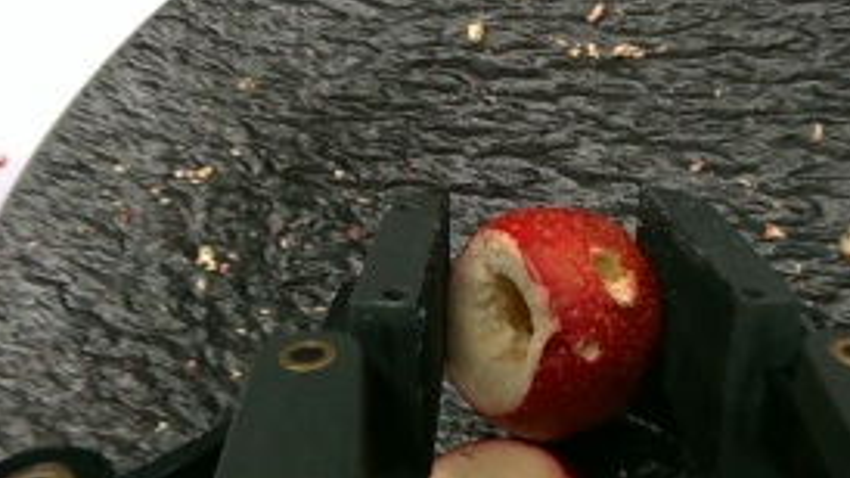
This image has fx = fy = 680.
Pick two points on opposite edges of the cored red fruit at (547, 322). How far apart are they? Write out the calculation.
Real size ≈ 2.6 cm
Opposite edges: (452, 319), (660, 327)
Size in the image = √((660 − 452)² + (327 − 319)²) = 208 px
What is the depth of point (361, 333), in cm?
6.8
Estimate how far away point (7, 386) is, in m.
0.140
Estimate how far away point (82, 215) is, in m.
0.161
